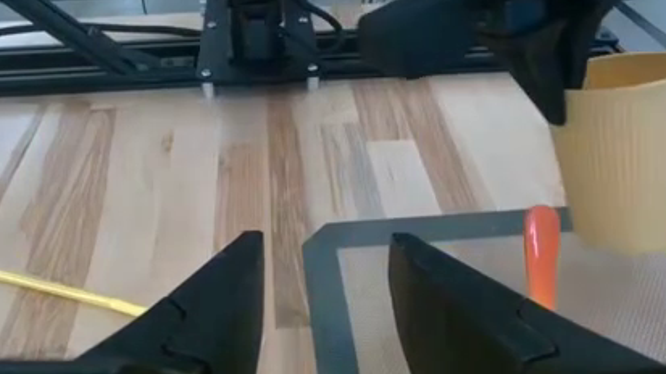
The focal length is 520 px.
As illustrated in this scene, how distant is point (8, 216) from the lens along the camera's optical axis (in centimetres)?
38.9

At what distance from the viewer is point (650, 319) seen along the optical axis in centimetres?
34.9

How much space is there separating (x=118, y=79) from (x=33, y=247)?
0.700ft

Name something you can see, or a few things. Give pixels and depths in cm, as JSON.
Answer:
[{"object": "yellow stick", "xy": [21, 281], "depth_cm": 34.4}]

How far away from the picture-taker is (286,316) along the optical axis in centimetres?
33.8

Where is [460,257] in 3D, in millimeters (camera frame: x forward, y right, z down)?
(380, 88, 49)

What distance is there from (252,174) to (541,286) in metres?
0.252

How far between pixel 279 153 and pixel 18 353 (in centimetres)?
24.7

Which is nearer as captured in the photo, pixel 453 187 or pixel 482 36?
pixel 482 36

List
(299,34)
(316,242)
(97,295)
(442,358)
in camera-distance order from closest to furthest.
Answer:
(442,358) → (97,295) → (316,242) → (299,34)

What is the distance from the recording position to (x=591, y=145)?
301 mm

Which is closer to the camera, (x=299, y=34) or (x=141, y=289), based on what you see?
(x=141, y=289)

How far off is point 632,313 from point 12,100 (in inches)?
22.23

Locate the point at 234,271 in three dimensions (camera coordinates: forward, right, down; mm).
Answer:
(83, -16, 14)

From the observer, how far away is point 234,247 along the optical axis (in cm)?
9.6

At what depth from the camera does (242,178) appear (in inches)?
16.96

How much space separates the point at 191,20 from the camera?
627 millimetres

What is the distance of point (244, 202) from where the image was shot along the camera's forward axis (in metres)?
0.412
